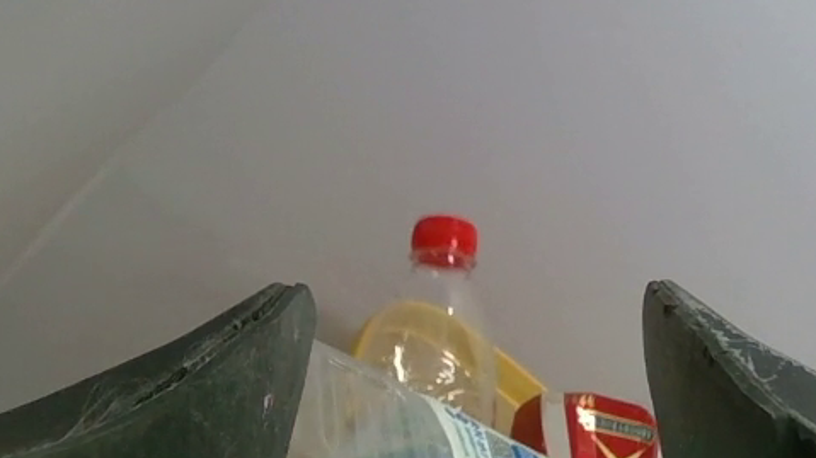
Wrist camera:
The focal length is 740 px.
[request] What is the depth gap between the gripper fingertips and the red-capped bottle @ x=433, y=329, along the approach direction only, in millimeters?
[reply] Approx. 98 millimeters.
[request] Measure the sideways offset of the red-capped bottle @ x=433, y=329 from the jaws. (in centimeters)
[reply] Best guess: 3.0 centimeters left.
